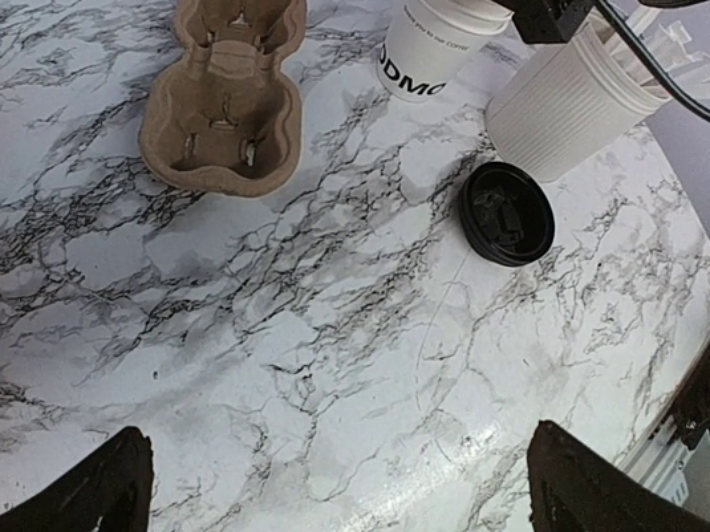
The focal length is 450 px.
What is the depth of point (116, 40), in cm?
33.7
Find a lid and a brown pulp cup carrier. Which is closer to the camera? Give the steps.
Lid: pixel (504, 210), depth ≈ 36.3 cm
Brown pulp cup carrier: pixel (222, 120), depth ≈ 33.0 cm
Compare the depths: 33.0 < 36.3
Closer: brown pulp cup carrier
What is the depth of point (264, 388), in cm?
27.5
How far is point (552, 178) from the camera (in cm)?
39.8
